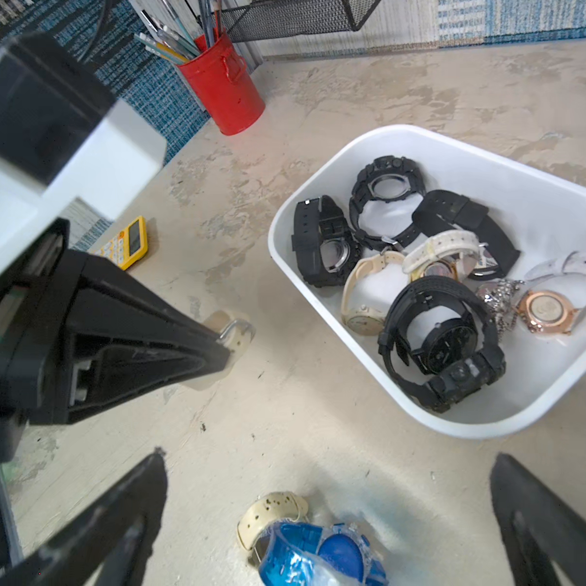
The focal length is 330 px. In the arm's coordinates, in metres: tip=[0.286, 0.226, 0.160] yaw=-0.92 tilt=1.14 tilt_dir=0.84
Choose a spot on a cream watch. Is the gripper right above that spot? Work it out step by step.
Cream watch: at (447, 255)
Going straight down, the gripper lands at: (418, 519)
Gap right in the image ≈ 0.051 m
Gap up in the image ≈ 0.147 m
Image right, in the arm's axes = (cos(yaw), sin(yaw)) = (cos(-0.92), sin(-0.92)) = (0.606, -0.796)
Image up, in the arm's axes = (-sin(yaw), cos(yaw)) = (0.796, 0.606)
Move = gap right × image right + gap up × image up = 0.051 × (0.606, -0.796) + 0.147 × (0.796, 0.606) = (0.148, 0.048) m
Target = tip + move = (0.286, 0.226) + (0.148, 0.048) = (0.434, 0.274) m
Length of the move = √(0.148² + 0.048²) = 0.156 m
Lined up (within 0.02 m)? 0.156 ≥ 0.02, so no
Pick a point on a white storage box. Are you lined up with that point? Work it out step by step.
White storage box: at (554, 216)
Going straight down, the gripper lands at: (418, 519)
Gap right in the image ≈ 0.124 m
Gap up in the image ≈ 0.157 m
Image right, in the arm's axes = (cos(yaw), sin(yaw)) = (cos(-0.92), sin(-0.92)) = (0.606, -0.796)
Image up, in the arm's axes = (-sin(yaw), cos(yaw)) = (0.796, 0.606)
Move = gap right × image right + gap up × image up = 0.124 × (0.606, -0.796) + 0.157 × (0.796, 0.606) = (0.200, -0.004) m
Target = tip + move = (0.286, 0.226) + (0.200, -0.004) = (0.486, 0.222) m
Length of the move = √(0.200² + (-0.004)²) = 0.200 m
Lined up (within 0.02 m)? 0.200 ≥ 0.02, so no
